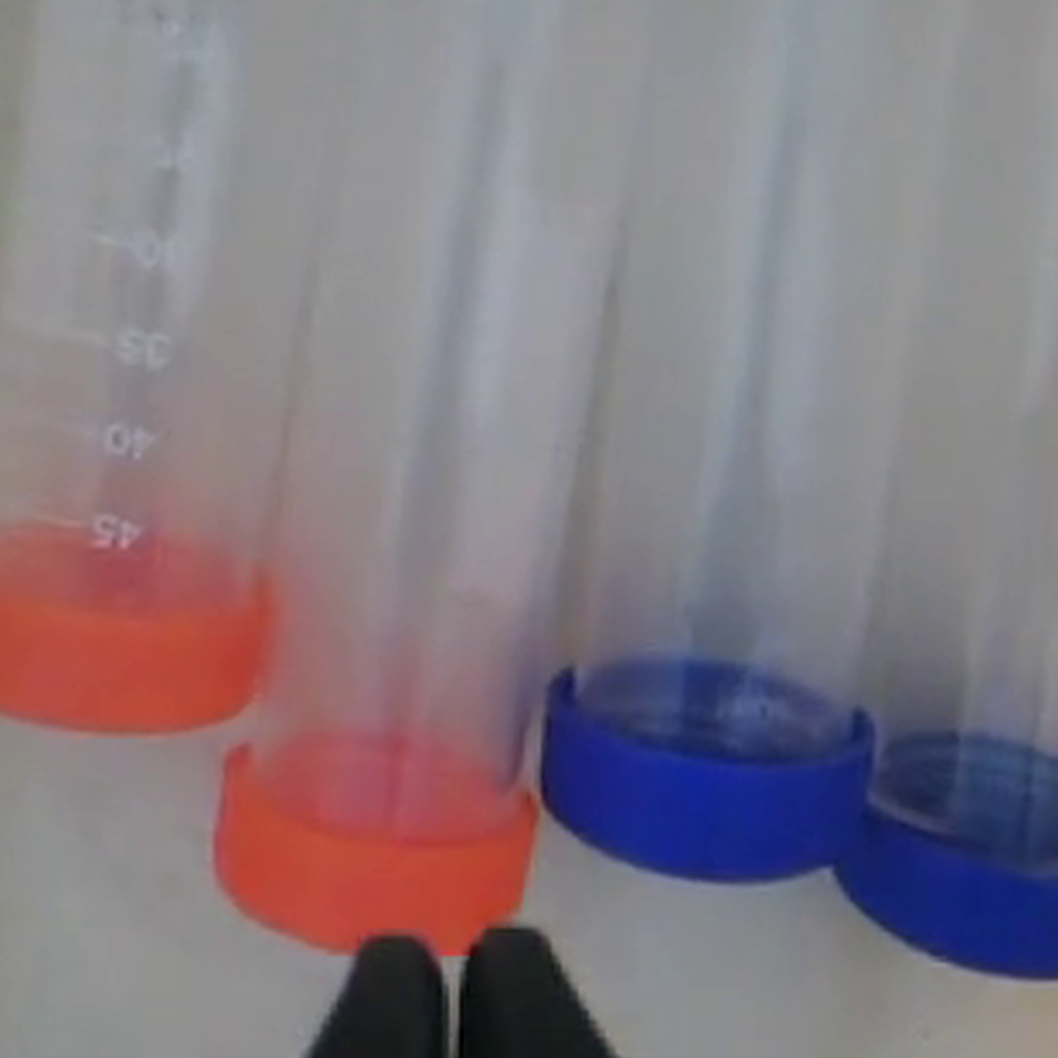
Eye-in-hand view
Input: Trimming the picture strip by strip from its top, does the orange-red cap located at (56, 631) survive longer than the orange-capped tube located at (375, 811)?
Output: no
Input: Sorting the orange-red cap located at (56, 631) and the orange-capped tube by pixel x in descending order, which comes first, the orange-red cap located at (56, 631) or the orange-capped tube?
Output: the orange-capped tube
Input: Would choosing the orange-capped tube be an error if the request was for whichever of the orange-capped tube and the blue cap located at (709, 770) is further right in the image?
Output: yes
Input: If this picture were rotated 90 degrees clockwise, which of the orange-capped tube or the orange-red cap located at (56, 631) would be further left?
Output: the orange-capped tube
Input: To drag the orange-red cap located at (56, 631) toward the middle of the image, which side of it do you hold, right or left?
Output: right
